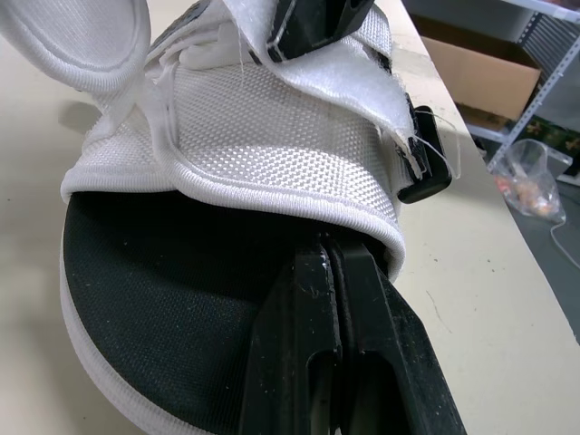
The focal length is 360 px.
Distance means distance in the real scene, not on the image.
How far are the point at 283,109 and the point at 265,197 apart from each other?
2.5cm

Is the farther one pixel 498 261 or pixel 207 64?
pixel 498 261

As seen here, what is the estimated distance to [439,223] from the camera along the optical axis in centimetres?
15.6

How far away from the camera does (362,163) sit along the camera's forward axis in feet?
0.303

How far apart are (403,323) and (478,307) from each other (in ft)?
0.271

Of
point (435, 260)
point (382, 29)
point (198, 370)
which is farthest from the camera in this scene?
point (435, 260)

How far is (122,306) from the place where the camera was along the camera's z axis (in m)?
0.088

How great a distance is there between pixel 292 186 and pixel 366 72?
0.127 ft

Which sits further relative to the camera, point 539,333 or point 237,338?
point 539,333

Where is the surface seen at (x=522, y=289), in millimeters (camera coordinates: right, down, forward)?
(92, 28, 140)

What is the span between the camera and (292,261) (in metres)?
0.075

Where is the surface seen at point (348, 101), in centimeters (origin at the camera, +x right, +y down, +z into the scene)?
(1.4, -2.9, 8.9)

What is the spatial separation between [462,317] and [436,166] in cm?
6.0

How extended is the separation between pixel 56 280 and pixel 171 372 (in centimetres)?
4.4

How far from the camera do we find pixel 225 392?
0.079 m

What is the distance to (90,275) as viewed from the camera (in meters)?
0.093

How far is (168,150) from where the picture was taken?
0.089m

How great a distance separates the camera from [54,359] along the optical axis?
0.083 metres

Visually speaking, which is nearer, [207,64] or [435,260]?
[207,64]

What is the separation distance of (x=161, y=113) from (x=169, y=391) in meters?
0.069

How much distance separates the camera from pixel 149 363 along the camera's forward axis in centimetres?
8.1

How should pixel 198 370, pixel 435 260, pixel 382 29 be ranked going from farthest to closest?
pixel 435 260, pixel 382 29, pixel 198 370

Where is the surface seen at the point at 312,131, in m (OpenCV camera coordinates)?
(0.005, -0.022, 0.089)
